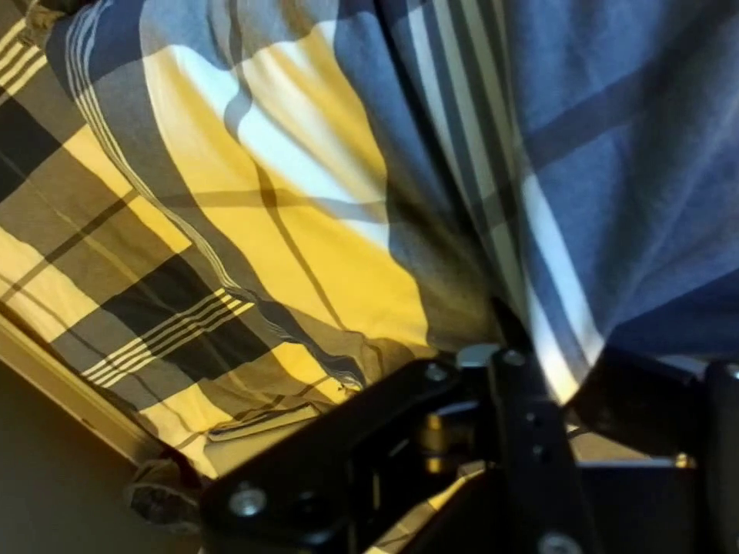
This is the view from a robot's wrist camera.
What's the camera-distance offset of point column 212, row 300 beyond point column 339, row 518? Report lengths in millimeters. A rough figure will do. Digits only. 617
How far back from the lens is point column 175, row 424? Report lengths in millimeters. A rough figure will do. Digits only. 852
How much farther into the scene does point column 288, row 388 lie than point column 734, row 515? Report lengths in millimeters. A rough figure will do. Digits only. 688
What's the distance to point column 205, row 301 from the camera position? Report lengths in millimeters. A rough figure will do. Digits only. 709
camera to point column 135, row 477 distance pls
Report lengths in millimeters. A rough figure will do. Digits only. 1838
